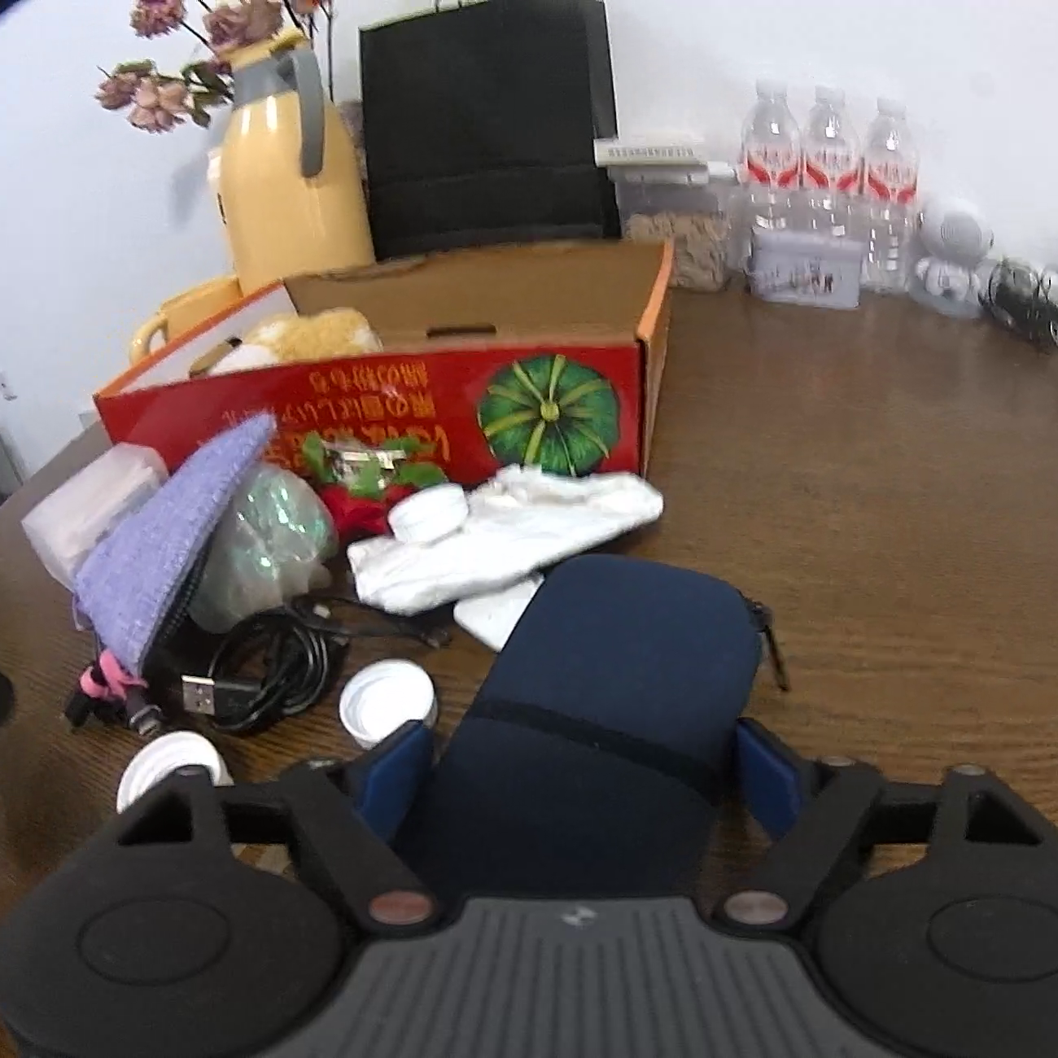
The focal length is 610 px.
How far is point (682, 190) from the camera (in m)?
0.460
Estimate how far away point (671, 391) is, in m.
0.347
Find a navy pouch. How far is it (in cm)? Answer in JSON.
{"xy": [581, 773], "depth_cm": 12.5}
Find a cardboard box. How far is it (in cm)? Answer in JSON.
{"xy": [518, 354], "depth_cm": 22.2}
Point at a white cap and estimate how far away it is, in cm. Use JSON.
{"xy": [391, 692], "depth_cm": 17.8}
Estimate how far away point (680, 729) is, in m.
0.132
